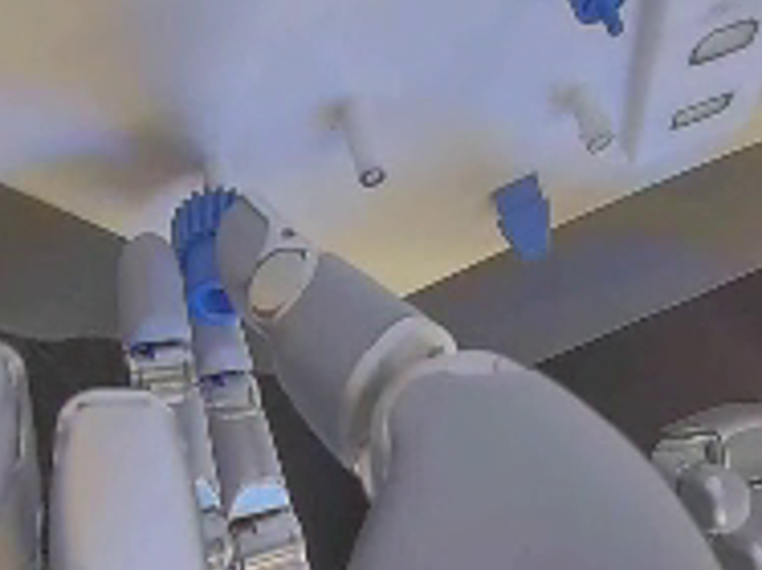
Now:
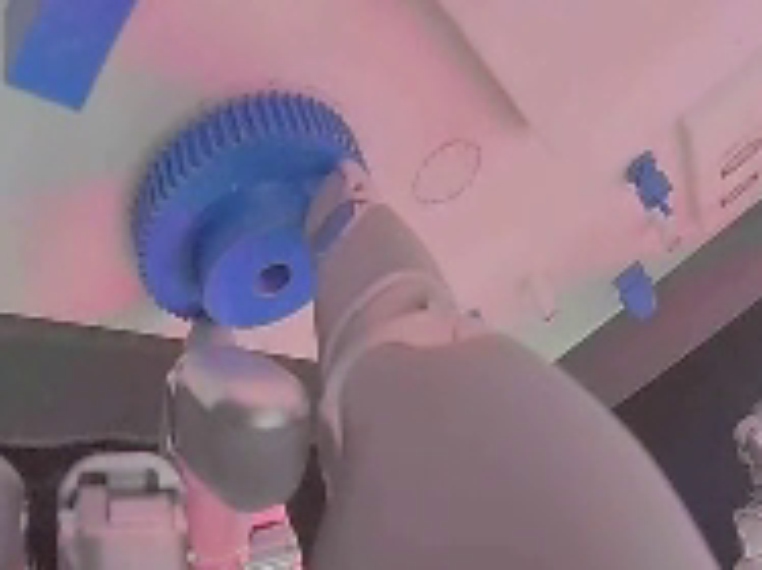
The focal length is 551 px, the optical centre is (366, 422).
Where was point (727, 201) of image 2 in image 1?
[679, 121]
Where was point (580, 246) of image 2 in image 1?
[447, 81]
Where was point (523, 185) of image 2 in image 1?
out of view
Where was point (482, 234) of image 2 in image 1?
out of view
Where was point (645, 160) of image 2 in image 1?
out of view
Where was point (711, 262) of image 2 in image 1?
[620, 231]
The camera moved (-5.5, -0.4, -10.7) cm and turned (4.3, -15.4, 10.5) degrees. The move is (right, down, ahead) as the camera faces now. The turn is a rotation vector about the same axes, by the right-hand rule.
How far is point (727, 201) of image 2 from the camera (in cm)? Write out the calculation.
Match in image 1: (679, 121)
Lens distortion: too large to triangulate
Depth by eye ~ 25.1 cm
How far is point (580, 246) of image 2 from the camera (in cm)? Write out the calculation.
Match in image 1: (447, 81)
Lens distortion: too large to triangulate
Depth by eye ~ 24.2 cm
